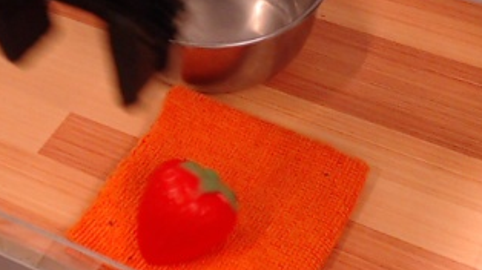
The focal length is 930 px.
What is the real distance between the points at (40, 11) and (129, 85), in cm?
6.2
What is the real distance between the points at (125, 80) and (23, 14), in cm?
5.8
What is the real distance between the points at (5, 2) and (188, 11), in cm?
7.8
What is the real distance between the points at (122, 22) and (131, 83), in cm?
3.2
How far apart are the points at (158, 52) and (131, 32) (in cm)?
4.0
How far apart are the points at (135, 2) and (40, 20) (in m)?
0.077
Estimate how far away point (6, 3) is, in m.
0.358
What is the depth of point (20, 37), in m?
0.373
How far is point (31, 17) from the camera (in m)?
0.375
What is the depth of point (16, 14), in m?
0.365
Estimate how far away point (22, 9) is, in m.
0.368
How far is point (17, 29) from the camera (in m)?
0.370
